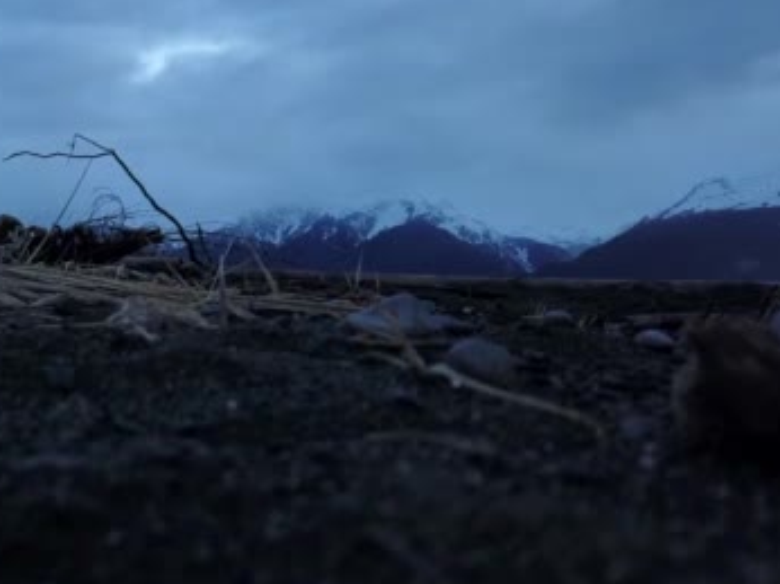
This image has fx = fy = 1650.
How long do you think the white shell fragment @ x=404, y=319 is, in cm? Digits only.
6.0

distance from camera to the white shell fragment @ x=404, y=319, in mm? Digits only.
811

